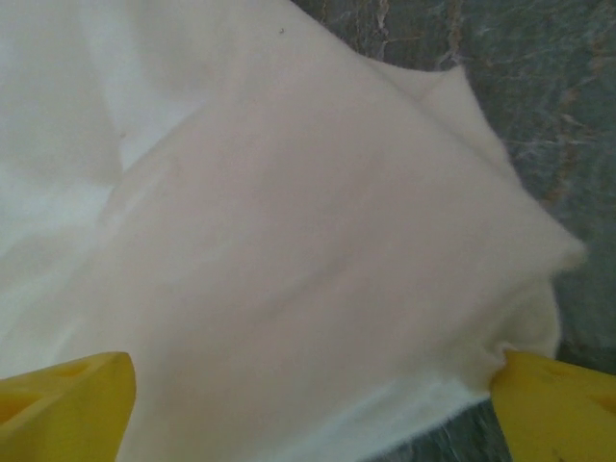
Give me the range from the camera to the white shirt at <319, 242>.
~11.6 cm

I need the actual distance from pixel <375, 89> to the white shirt at <319, 242>, not the on-screen one.
~5.0 cm

Camera-to-pixel <375, 89> range?
~11.6 cm

What is the distance between the camera and pixel <601, 257>?
~9.0 cm

pixel <264, 435> vs pixel <108, 201>, which is further away
pixel <108, 201>

Determine whether pixel <328, 299> is positioned at a distance of less than 20 cm from the camera. True or false?
true

